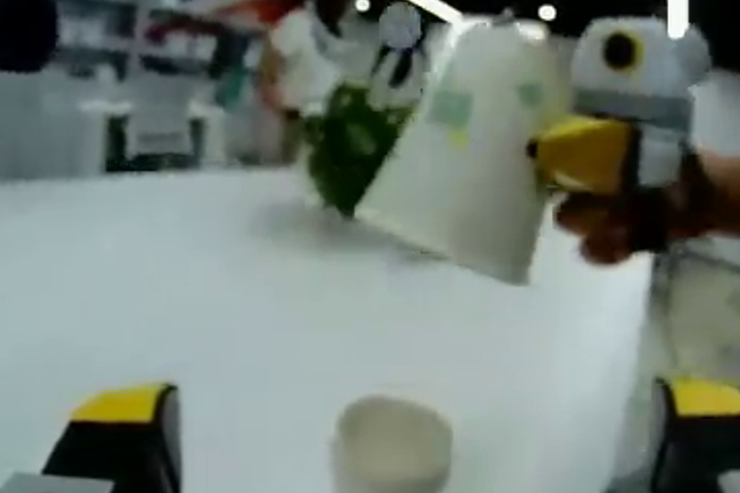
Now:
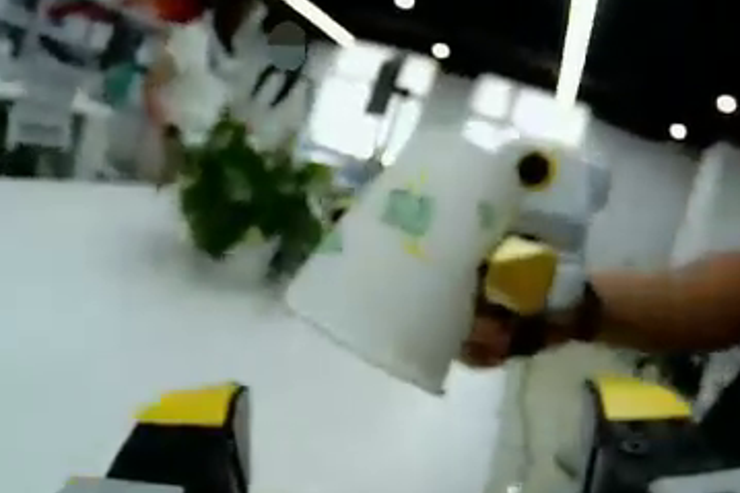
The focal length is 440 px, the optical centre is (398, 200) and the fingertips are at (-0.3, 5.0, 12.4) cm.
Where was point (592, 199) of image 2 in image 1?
[686, 68]
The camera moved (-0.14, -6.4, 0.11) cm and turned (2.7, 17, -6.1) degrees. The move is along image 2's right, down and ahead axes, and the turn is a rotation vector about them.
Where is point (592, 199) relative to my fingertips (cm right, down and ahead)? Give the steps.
Match in image 1: (686, 68)
Lens distortion: too large to triangulate
Depth by eye: about 26.5 cm
Right of the camera: about 12.5 cm
Down from the camera: about -0.1 cm
Offset = (right, down, depth) - fingertips = (12.5, -0.1, 26.5) - (-0.3, 5.0, 12.4) = (12.8, -5.1, 14.1) cm
Between the fingers? no
